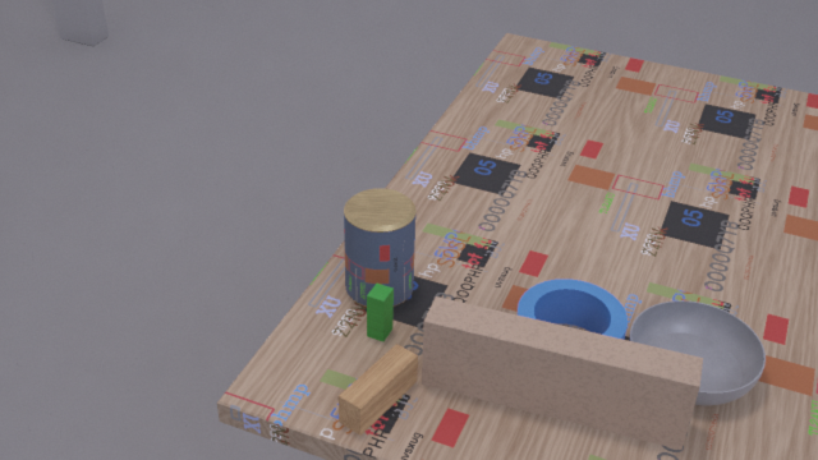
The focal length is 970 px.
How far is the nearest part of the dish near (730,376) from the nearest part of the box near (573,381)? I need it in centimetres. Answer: About 0.8 centimetres
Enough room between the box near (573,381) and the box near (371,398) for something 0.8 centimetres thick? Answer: No
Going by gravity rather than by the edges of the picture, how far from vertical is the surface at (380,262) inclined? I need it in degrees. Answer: About 0 degrees
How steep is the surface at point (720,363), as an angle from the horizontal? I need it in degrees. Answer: About 0 degrees
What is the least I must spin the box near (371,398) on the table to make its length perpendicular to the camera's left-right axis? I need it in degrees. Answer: About 36 degrees
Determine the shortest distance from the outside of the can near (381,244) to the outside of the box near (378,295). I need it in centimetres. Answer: About 2.0 centimetres
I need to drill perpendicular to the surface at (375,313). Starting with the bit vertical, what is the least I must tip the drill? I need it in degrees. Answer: About 90 degrees
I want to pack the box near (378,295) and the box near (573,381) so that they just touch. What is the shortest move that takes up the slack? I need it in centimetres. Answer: About 5.4 centimetres
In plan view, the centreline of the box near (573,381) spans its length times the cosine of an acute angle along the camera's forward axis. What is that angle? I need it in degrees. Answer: About 73 degrees
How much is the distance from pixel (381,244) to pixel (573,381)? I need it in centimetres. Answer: About 23.5 centimetres
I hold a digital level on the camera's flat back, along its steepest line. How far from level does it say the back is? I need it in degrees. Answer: About 53 degrees
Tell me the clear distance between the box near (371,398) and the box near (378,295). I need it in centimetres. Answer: About 4.1 centimetres
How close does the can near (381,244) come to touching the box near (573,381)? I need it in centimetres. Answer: About 8.4 centimetres
